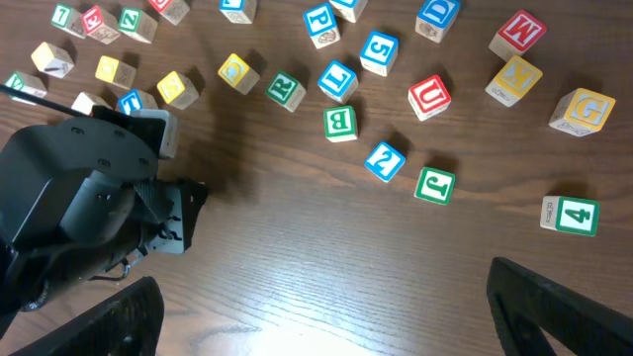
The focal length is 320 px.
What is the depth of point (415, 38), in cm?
34.3
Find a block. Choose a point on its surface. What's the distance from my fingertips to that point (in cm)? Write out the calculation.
Where the fingertips would meet: pixel (312, 294), depth: about 9.5 cm
Block: pixel (519, 34), depth: about 29.0 cm
Ahead = object depth - fingertip depth = 29.0 - 9.5 = 19.5 cm
Right of the fingertips: about 18.9 cm
Down from the fingertips: about -16.5 cm
Distance = sqrt(ahead^2 + right^2 + down^2) = sqrt(19.5^2 + 18.9^2 + (-16.5)^2) = 31.8 cm
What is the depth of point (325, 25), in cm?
33.7
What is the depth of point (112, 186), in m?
0.194
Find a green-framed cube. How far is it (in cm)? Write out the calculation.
Pixel: (436, 182)
Edge pixels: (418, 181), (452, 190)
Apparent span = sqrt((452 - 418)^2 + (190 - 181)^2) = 35 px
Physical span: about 3.1 cm
Distance = focal length * physical span / apparent span = 320 * 3.1 / 35 = 28.3 cm
